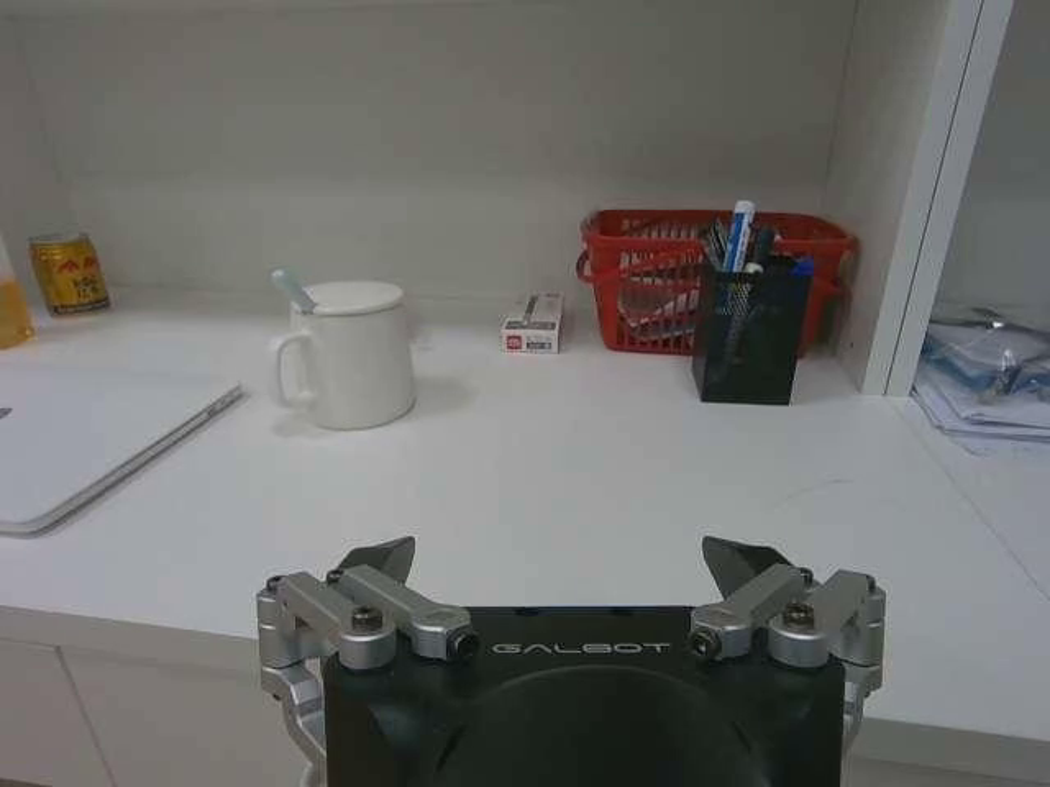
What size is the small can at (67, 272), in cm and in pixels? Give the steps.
True size ≈ 9.0 cm
Edge pixels: (58, 236), (78, 314)
Size in the image = √((78 − 58)² + (314 − 236)²) = 81 px
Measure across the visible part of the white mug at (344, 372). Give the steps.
True size ≈ 11.8 cm
Edge pixels: (344, 281), (344, 430)
Size in the image = 430 − 281 = 149 px
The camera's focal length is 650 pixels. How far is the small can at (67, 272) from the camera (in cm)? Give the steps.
Distance = focal length × true size / size in the image = 650 × 9.0 / 81 = 72.2 cm
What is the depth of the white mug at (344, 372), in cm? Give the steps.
Distance = focal length × true size / size in the image = 650 × 11.8 / 149 = 51.5 cm
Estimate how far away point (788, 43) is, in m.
0.653
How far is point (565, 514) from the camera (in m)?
0.395
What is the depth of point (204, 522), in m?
0.388
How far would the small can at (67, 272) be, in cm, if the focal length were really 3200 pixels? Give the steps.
Distance = focal length × true size / size in the image = 3200 × 9.0 / 81 = 355.6 cm
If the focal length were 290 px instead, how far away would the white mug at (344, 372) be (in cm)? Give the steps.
Distance = focal length × true size / size in the image = 290 × 11.8 / 149 = 23.0 cm
